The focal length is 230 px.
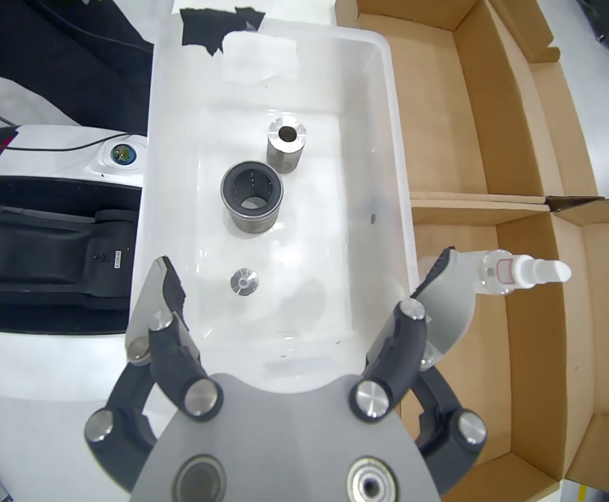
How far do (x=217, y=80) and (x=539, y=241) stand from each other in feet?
1.319

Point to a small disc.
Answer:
(243,282)

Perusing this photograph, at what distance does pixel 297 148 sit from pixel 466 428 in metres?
0.217

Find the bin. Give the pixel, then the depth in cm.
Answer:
(397, 156), 18.0 cm

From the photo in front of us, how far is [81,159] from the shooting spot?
44.4 centimetres

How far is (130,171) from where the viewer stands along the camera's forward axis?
1.535 ft

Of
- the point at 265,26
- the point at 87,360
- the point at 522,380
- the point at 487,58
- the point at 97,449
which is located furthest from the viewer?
the point at 87,360

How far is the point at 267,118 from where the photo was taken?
0.882 ft

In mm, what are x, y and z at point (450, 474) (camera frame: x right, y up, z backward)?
(42, -63, -54)

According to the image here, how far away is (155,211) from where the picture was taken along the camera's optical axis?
16.0 centimetres

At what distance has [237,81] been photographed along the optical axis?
22.4 cm

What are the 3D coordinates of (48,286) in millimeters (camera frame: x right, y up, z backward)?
(-555, -99, -473)

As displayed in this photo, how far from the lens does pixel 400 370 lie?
0.068 metres

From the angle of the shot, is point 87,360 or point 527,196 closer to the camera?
point 527,196

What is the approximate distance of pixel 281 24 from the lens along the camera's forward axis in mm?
176

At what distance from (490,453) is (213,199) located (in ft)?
1.533

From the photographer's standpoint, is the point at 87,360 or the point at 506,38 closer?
the point at 506,38

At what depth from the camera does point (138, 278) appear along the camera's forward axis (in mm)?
149

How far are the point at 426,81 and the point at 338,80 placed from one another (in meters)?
0.176
